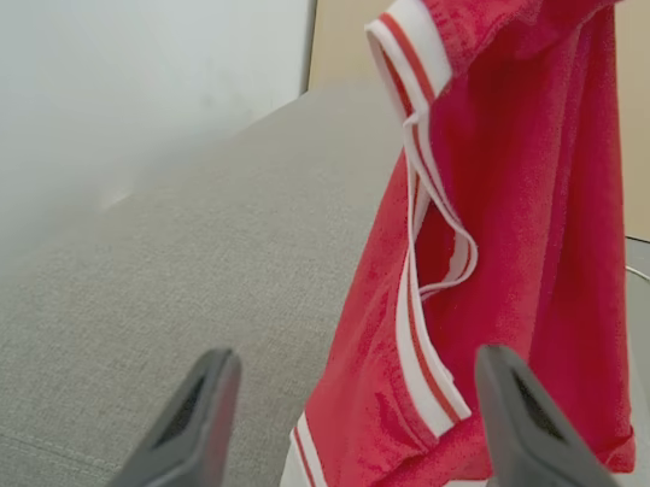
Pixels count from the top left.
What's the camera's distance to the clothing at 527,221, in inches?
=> 8.8 inches
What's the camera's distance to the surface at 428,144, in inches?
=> 8.3 inches
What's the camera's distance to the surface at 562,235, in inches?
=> 9.8 inches
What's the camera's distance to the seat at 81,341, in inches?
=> 15.7 inches
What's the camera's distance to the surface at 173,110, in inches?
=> 42.9 inches
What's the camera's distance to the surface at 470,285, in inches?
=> 9.3 inches
